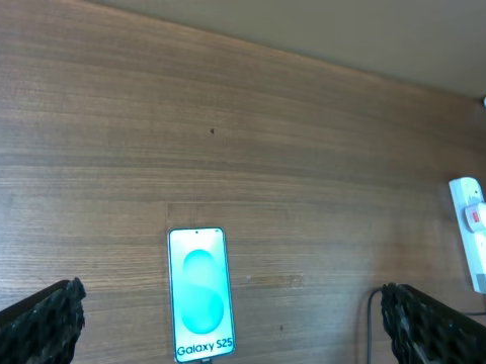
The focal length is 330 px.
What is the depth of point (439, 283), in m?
0.529
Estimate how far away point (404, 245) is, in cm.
52.6
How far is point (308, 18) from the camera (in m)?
0.501
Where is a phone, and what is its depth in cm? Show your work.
Location: (198, 262)
Opposite edges: (171, 295), (230, 292)
Size in pixels = √((230 - 171)² + (295 - 292)²) = 59 px
Real size ≈ 6.9 cm
Depth = focal length × real size / size in pixels = 330 × 6.9 / 59 = 38.6 cm
